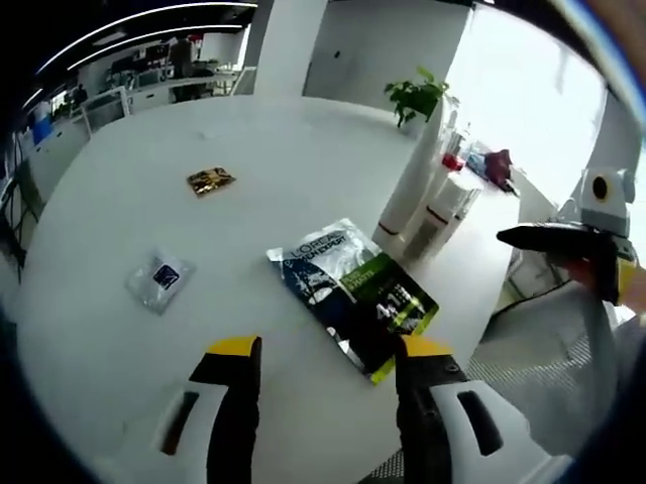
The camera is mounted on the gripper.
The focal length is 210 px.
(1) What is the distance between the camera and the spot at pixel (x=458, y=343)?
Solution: 18.2 cm
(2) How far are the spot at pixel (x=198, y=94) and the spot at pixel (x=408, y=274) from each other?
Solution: 361.6 cm
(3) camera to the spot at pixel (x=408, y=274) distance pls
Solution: 23.5 cm
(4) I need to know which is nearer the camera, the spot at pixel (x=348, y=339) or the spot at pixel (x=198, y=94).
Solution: the spot at pixel (x=348, y=339)
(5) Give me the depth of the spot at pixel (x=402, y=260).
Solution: 23.3 cm
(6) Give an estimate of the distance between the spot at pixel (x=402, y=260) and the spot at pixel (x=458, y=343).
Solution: 11.9 cm
